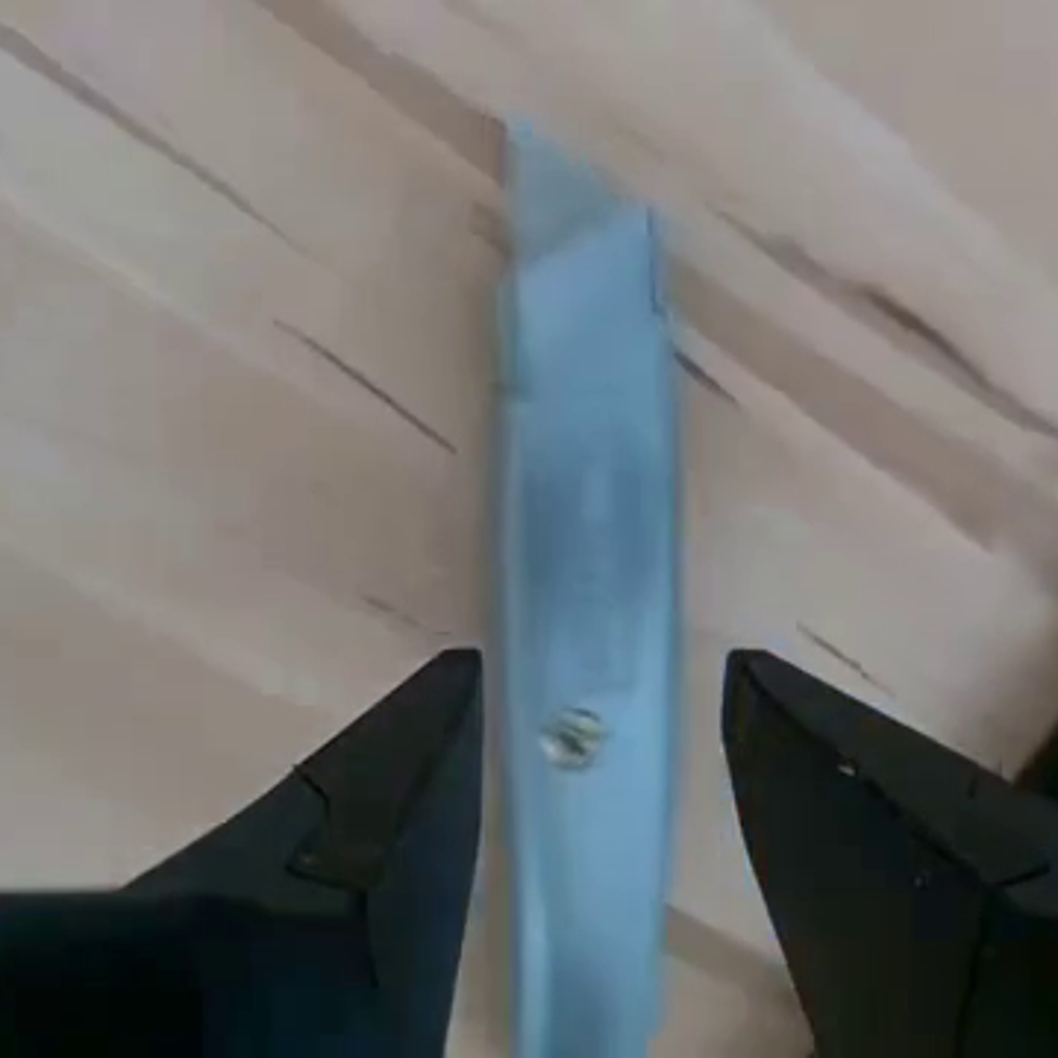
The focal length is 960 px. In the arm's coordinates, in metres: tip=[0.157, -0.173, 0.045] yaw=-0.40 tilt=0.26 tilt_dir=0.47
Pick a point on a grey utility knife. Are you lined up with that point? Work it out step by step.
Grey utility knife: at (577, 559)
Going straight down, the gripper lands at: (547, 606)
Offset right in the image ~ 0.005 m
Offset up in the image ~ 0.007 m
Image right, in the arm's axes = (cos(yaw), sin(yaw)) = (cos(-0.40), sin(-0.40)) = (0.921, -0.389)
Image up, in the arm's axes = (-sin(yaw), cos(yaw)) = (0.389, 0.921)
Move = offset right * image right + offset up * image up = 0.005 * (0.921, -0.389) + 0.007 * (0.389, 0.921) = (0.007, 0.005) m
New position = tip + move = (0.157, -0.173) + (0.007, 0.005) = (0.164, -0.168) m
Length of the move = sqrt(0.007**2 + 0.005**2) = 0.009 m
Lined up (within 0.02 m)? 0.009 < 0.02, so yes
